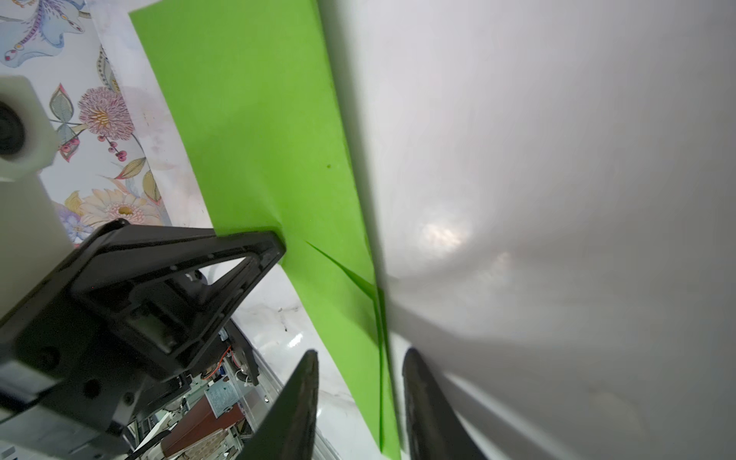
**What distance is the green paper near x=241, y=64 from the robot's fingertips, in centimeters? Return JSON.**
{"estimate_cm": 11}

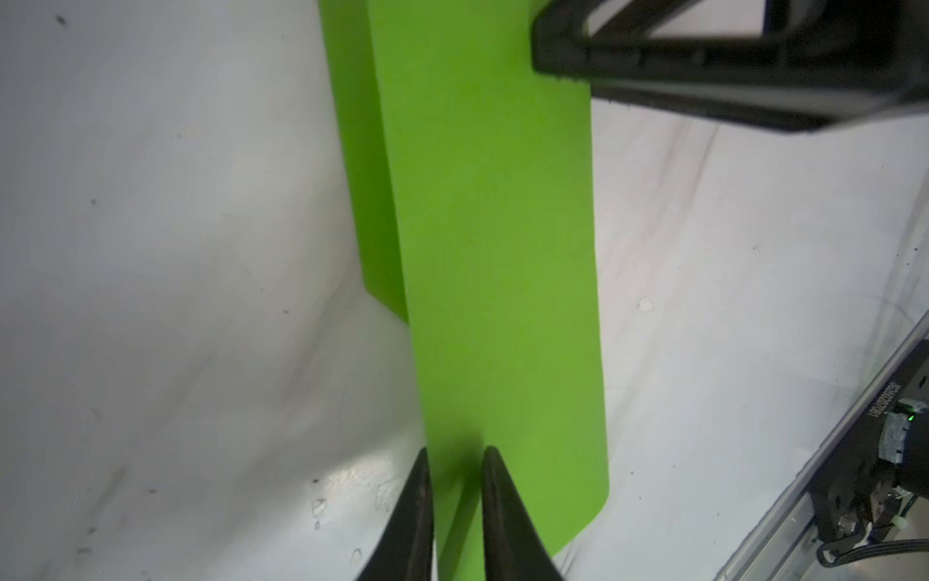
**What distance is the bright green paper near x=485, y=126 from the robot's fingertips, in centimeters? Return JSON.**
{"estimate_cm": 9}

